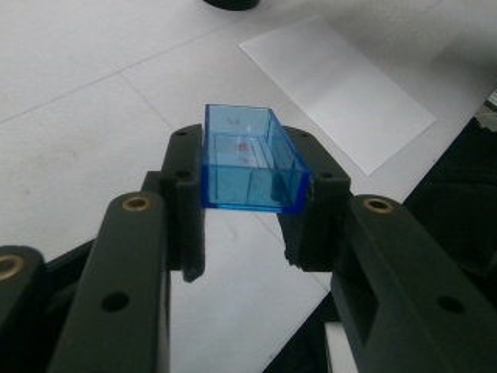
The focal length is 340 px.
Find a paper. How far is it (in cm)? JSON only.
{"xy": [356, 104], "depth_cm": 27.1}
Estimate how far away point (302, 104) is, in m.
0.258
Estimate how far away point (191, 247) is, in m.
0.085
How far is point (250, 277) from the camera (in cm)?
18.3
